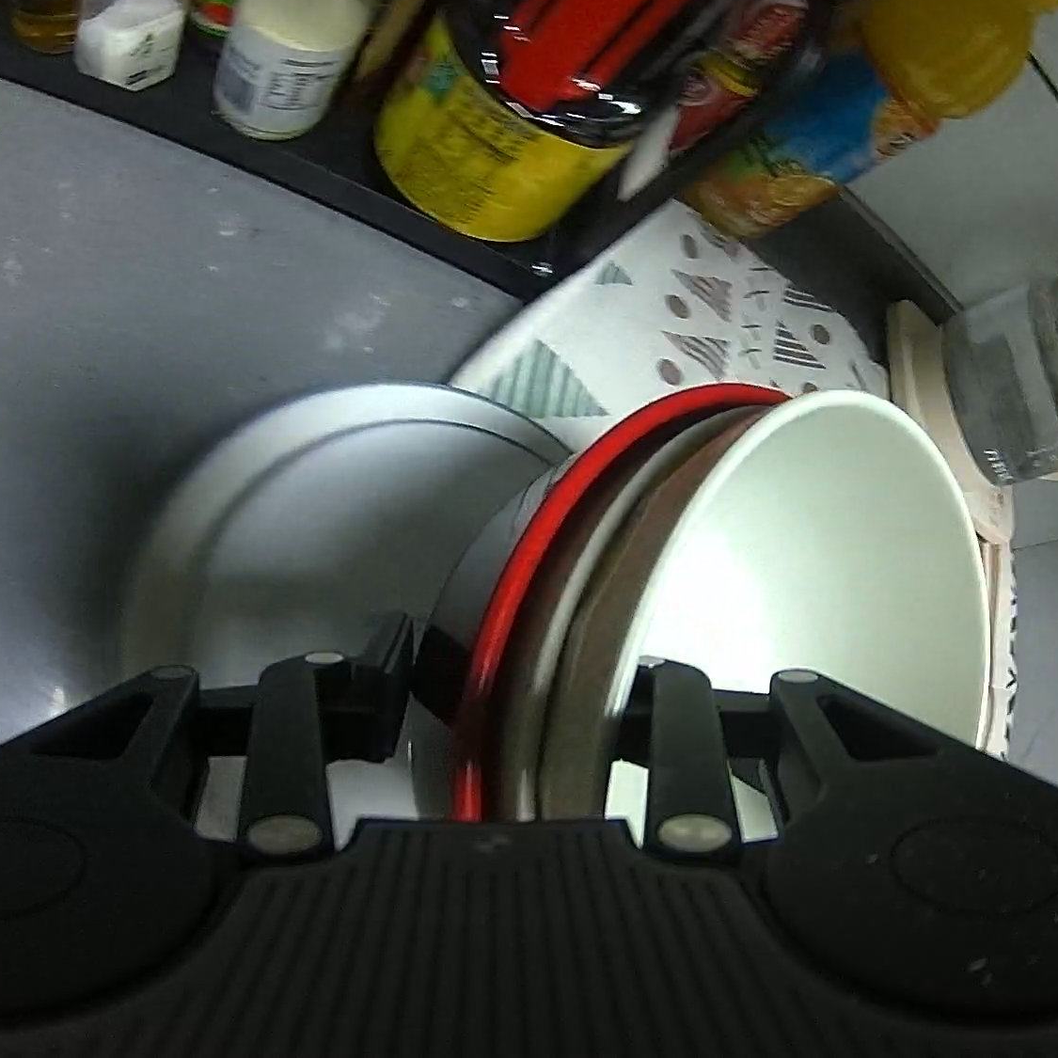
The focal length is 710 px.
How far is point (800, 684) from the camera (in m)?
0.095
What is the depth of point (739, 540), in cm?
19.6
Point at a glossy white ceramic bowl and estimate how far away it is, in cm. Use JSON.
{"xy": [799, 550], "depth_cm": 19.6}
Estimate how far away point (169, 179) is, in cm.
27.0
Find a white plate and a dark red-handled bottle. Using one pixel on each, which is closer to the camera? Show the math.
White plate: at (329, 531), depth ≈ 24.1 cm
Dark red-handled bottle: at (592, 23), depth ≈ 19.4 cm
Depths: 19.4 < 24.1
Answer: dark red-handled bottle
